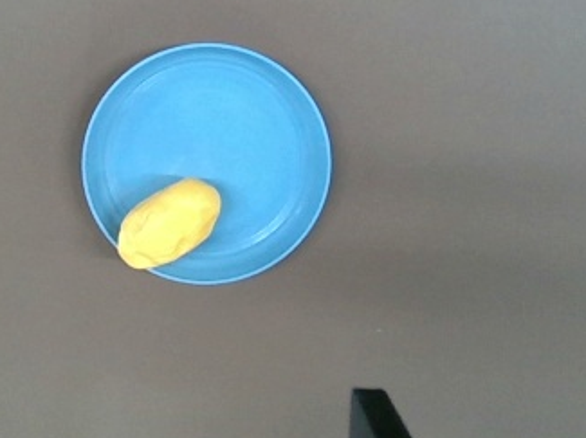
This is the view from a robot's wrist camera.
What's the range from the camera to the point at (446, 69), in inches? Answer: 22.6 inches from the camera.
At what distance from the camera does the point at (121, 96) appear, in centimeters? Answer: I'd estimate 53.0 centimeters.
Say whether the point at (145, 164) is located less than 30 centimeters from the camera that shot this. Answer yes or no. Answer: no
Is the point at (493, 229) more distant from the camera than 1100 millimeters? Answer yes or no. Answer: no
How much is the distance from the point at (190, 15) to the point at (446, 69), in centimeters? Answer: Looks like 21.0 centimeters.
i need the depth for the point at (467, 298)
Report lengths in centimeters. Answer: It's 64.2 centimeters away.
